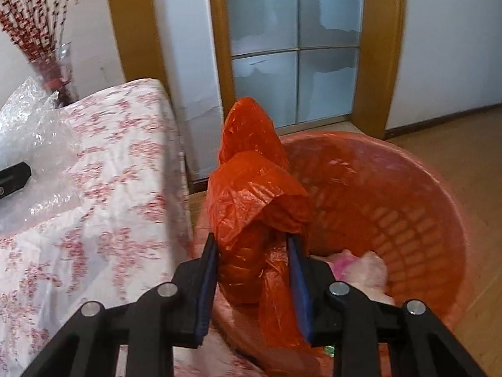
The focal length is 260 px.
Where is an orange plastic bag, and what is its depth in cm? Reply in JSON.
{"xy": [256, 203], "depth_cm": 10.4}
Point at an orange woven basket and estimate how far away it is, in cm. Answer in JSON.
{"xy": [376, 200], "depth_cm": 34.2}
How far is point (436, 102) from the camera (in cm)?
160.3
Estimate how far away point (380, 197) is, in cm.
33.3
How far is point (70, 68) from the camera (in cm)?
53.6
